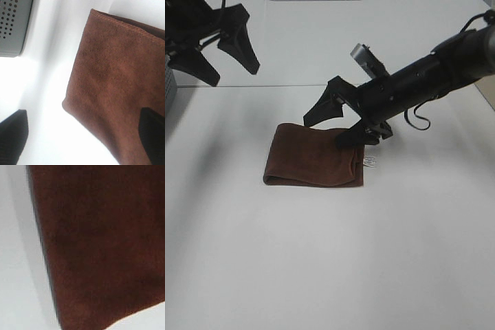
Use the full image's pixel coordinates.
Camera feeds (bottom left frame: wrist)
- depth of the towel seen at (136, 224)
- The depth is 30.1 cm.
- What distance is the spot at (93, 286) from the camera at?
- Approximately 29.5 cm.
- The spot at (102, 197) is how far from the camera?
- Approximately 28.7 cm.
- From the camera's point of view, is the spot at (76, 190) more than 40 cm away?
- No.
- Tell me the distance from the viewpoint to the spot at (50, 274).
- Maybe 29.5 cm.
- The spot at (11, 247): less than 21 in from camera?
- Yes.
